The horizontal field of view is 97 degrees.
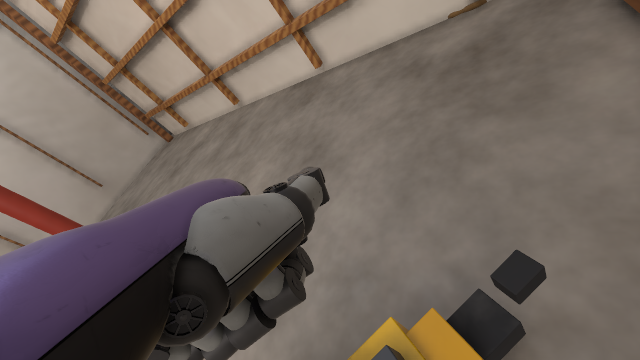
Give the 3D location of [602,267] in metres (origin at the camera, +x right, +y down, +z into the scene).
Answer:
(0.398, 0.123, 0.398)

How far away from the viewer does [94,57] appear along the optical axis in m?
2.011

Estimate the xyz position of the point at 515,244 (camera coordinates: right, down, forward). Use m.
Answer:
(0.330, 0.109, 0.477)

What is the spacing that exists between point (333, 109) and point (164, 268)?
3.580 ft

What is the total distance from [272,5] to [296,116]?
47.3 centimetres

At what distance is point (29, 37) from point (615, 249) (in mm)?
3108

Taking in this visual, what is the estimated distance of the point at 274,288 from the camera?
18.6 centimetres

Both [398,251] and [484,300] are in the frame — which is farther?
[398,251]

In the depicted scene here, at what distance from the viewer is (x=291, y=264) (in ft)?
0.714

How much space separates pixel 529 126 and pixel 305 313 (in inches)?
24.73

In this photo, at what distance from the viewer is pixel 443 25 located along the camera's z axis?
1059 millimetres

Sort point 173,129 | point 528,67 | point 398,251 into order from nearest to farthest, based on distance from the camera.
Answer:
point 398,251 < point 528,67 < point 173,129

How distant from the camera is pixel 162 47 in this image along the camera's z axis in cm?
170.2

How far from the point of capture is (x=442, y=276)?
511 millimetres

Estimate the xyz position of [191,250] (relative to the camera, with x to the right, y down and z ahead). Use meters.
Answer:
(-0.054, 0.030, 0.120)

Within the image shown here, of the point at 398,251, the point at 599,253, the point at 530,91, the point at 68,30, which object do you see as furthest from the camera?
the point at 68,30

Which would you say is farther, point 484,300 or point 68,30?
point 68,30

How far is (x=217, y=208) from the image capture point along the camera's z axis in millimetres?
142

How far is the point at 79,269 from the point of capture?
82 millimetres

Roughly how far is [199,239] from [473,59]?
95.7cm

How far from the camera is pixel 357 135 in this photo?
93.5 centimetres

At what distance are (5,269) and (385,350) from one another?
0.349 metres
